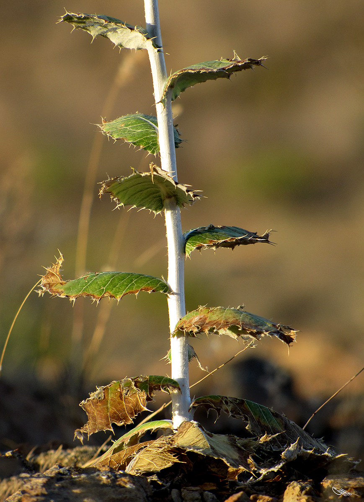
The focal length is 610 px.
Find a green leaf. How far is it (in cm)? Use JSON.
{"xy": [260, 421], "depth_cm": 30.7}
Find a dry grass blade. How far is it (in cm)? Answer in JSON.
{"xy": [193, 385], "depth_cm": 32.6}
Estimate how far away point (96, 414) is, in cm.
29.5
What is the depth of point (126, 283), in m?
0.302
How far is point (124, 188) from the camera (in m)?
0.299
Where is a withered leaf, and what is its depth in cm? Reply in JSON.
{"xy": [233, 324], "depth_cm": 26.8}
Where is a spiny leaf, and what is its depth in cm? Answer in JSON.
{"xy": [275, 441], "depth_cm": 30.5}
